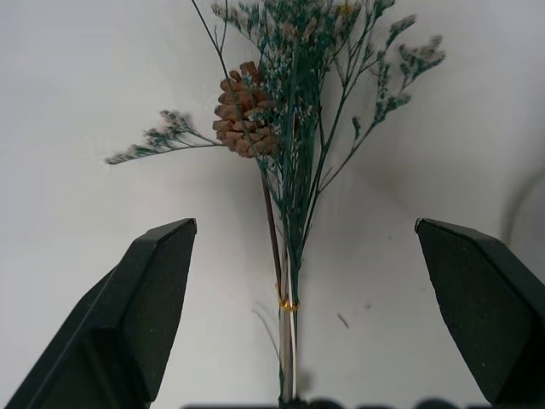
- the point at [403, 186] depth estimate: 17.2 centimetres
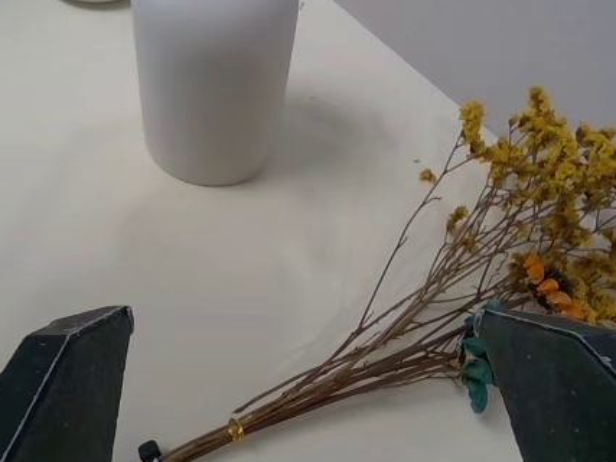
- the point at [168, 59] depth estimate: 24.6 centimetres
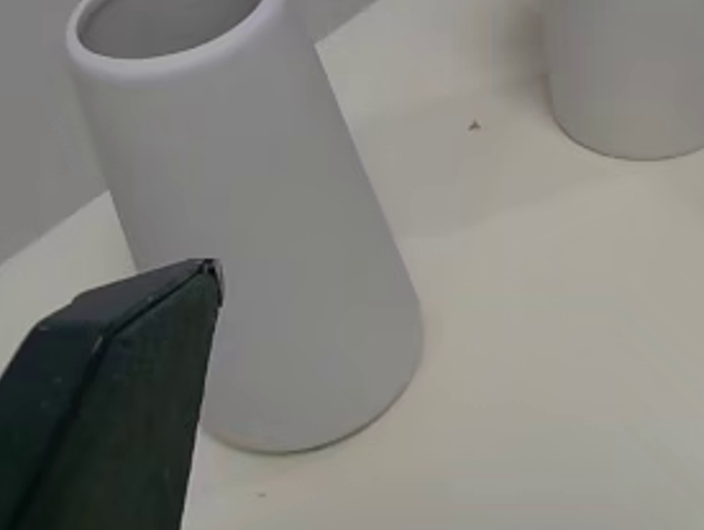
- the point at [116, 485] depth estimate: 7.7 centimetres
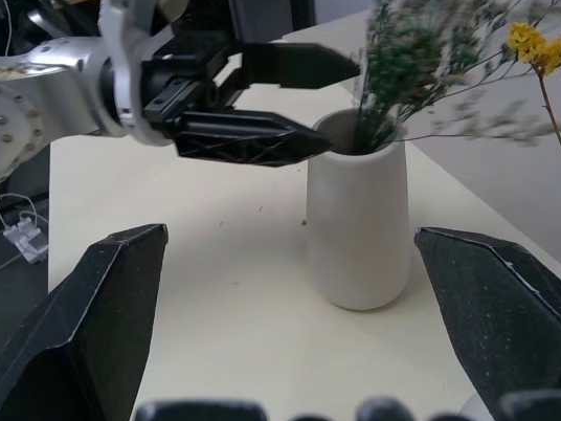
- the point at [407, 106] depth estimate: 21.9 centimetres
